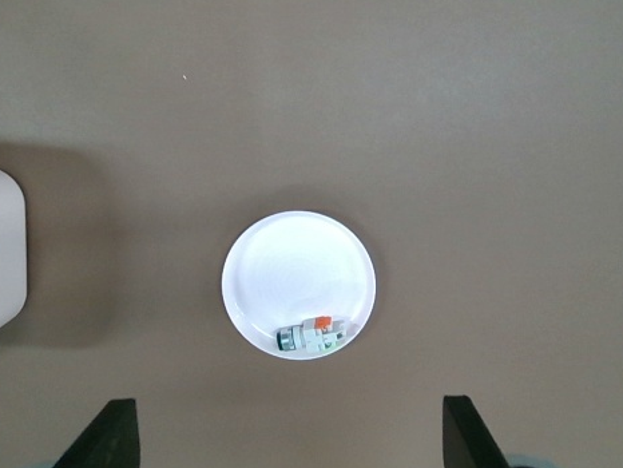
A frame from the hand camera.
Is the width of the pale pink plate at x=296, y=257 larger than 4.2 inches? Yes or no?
Yes
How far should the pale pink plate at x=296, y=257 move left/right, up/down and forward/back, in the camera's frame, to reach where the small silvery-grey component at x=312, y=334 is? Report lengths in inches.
Right 0.8 inches, down 3.6 inches, back 0.6 inches
